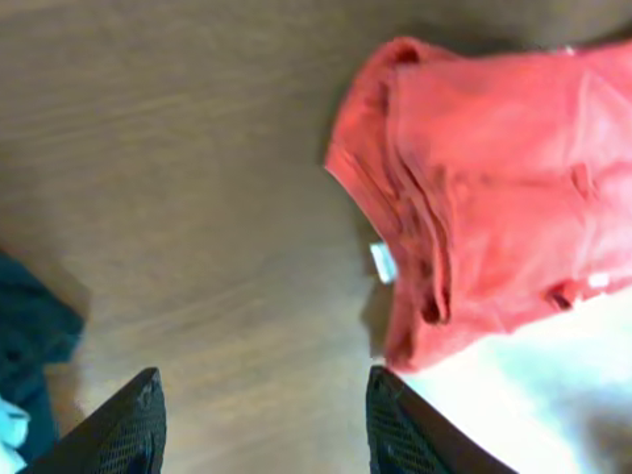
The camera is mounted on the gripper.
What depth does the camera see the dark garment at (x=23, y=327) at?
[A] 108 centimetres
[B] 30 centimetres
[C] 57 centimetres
[B] 30 centimetres
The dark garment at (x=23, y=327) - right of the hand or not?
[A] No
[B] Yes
[A] No
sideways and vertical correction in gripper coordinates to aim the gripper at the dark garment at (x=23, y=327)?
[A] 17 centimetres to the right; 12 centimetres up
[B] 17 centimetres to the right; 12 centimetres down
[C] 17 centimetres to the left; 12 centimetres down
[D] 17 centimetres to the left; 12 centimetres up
[C] 17 centimetres to the left; 12 centimetres down
